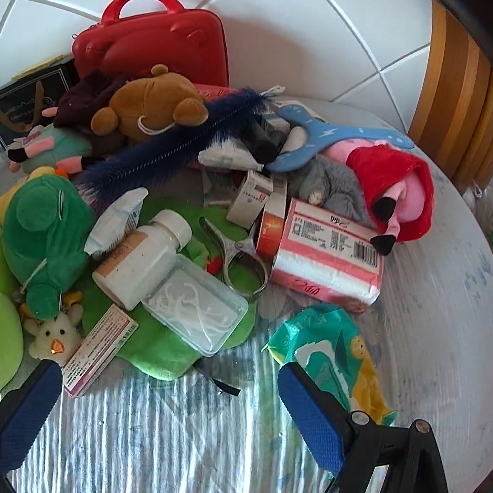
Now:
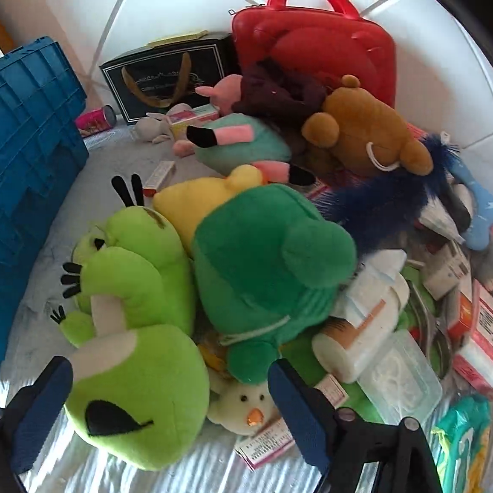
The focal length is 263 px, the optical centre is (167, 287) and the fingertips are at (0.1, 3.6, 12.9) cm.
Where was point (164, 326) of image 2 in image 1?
out of view
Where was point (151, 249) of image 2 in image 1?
out of view
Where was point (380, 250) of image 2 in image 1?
[124, 193]
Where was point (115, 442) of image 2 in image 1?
out of view
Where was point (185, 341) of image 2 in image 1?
out of view
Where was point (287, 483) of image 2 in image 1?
[111, 412]
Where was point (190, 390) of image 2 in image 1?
out of view
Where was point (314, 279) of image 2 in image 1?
[30, 224]
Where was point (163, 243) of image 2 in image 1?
out of view
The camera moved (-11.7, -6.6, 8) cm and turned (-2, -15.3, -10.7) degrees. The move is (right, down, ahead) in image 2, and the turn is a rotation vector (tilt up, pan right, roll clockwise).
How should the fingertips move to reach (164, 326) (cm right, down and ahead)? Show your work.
Match in image 1: out of view, so can't triangulate
Depth by eye: about 16.3 cm
Right of the camera = (x - centre x) * depth / focal length = (164 - 167) * 16.3 / 263 = -0.2 cm
Down from the camera = (y - centre y) * depth / focal length = (326 - 287) * 16.3 / 263 = 2.4 cm
Offset = (right, down, depth) - fingertips = (-0.2, 2.4, 16.3) - (0.1, 3.6, 12.9) = (-0.3, -1.2, 3.4) cm
Between the fingers? no
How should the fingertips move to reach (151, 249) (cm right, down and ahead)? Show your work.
Match in image 1: out of view, so can't triangulate
Depth by eye: about 17.8 cm
Right of the camera = (x - centre x) * depth / focal length = (151 - 167) * 17.8 / 263 = -1.1 cm
Down from the camera = (y - centre y) * depth / focal length = (249 - 287) * 17.8 / 263 = -2.6 cm
Offset = (right, down, depth) - fingertips = (-1.1, -2.6, 17.8) - (0.1, 3.6, 12.9) = (-1.2, -6.2, 4.9) cm
Between the fingers? no
